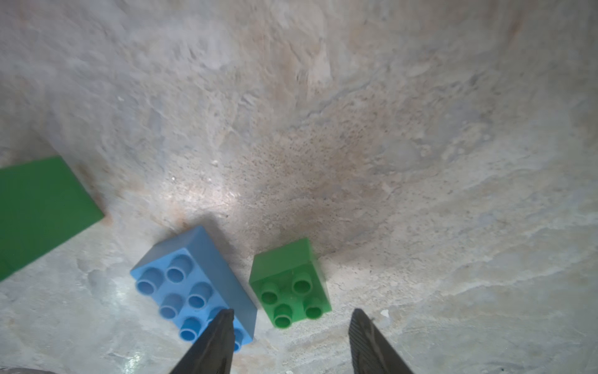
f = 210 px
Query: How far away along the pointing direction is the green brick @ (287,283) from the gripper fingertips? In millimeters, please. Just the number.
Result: 7
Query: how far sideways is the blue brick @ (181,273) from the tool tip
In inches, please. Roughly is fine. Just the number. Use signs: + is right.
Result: -2
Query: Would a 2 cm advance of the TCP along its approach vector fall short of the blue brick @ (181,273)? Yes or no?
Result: no
